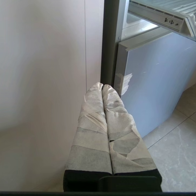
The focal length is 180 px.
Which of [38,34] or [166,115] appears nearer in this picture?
[38,34]

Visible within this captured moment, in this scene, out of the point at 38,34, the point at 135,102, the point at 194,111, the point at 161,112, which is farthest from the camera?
the point at 194,111

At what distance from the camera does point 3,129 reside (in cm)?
50.3

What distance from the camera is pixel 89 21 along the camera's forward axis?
1.638 feet

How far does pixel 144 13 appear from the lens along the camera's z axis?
550 millimetres

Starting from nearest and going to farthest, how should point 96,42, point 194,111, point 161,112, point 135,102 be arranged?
point 96,42, point 135,102, point 161,112, point 194,111

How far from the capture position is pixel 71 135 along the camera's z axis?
77.6 centimetres

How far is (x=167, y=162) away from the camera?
112.1 centimetres

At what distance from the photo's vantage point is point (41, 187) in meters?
0.883

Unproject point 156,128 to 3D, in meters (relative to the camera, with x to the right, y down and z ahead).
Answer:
(0.408, 0.214, 1.290)

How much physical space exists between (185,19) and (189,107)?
3.713 feet

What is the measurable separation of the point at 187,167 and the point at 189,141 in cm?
19.7

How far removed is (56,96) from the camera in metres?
0.575

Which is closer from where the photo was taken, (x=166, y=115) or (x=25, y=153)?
(x=25, y=153)

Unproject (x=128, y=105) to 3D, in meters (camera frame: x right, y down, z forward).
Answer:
(0.128, 0.031, 0.770)

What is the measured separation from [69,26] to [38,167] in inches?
23.48

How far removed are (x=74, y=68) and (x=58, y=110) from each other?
165mm

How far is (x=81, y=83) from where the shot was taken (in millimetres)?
629

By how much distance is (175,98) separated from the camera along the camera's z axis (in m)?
1.154

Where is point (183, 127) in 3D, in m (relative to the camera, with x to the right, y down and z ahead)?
(0.605, 0.210, 1.309)

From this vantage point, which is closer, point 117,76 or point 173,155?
point 117,76

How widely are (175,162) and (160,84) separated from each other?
56.2 centimetres
